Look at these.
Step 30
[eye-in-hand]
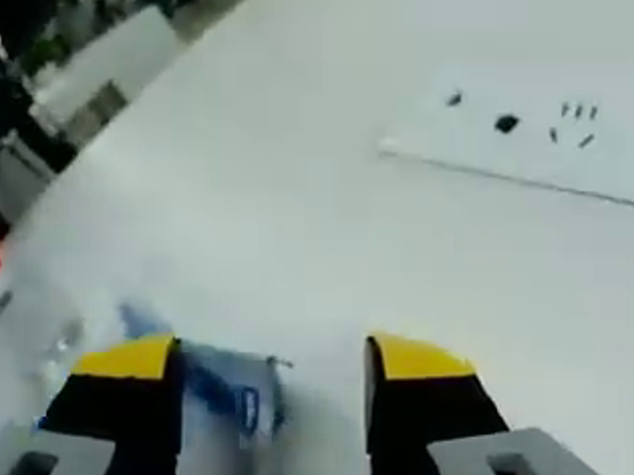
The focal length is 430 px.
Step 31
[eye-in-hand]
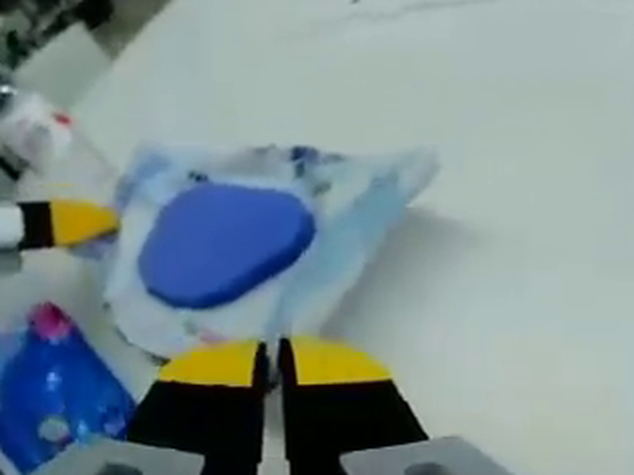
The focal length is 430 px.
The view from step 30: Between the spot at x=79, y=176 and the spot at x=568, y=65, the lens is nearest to the spot at x=568, y=65.
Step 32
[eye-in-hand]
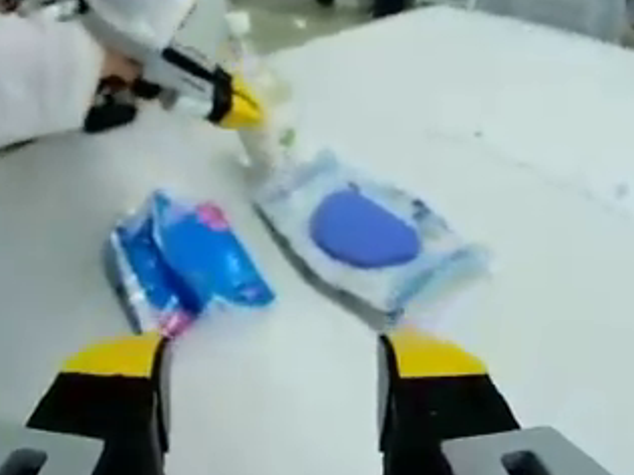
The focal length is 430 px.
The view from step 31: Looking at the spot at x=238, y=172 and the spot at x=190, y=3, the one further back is the spot at x=190, y=3.
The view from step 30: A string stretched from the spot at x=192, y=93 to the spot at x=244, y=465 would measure 360mm.
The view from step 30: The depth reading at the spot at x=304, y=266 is 166mm.
